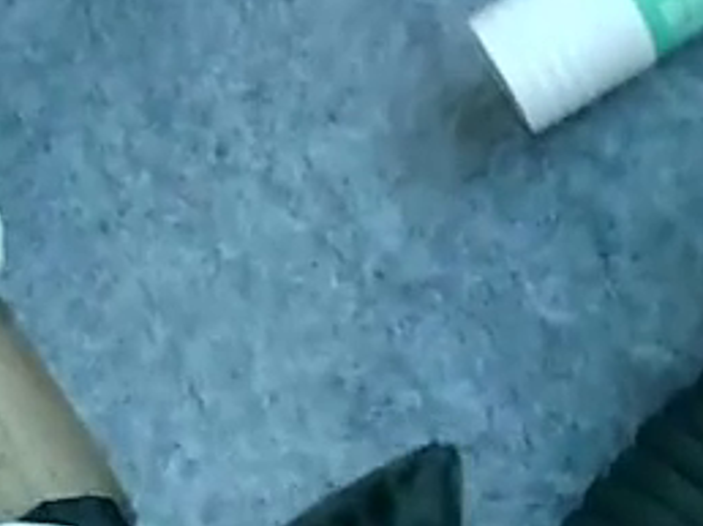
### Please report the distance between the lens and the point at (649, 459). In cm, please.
15.2 centimetres

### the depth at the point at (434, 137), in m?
0.188 metres

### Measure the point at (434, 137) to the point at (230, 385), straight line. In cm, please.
4.8 centimetres

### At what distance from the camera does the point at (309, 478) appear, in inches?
7.1 inches

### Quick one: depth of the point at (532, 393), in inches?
6.8 inches

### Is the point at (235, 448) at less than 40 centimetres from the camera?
yep

